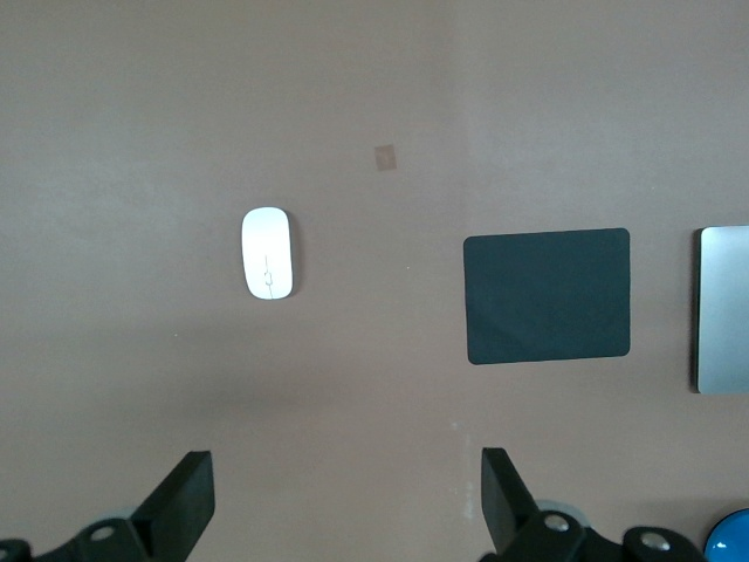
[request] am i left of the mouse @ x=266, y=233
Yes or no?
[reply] no
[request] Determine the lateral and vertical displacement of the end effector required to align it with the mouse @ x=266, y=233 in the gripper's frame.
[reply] 12.7 centimetres to the left / 9.2 centimetres up
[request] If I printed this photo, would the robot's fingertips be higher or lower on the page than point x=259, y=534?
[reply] higher
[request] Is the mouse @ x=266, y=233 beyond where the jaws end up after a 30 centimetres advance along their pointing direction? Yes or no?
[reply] yes
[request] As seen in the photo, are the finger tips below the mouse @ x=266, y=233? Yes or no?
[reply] yes
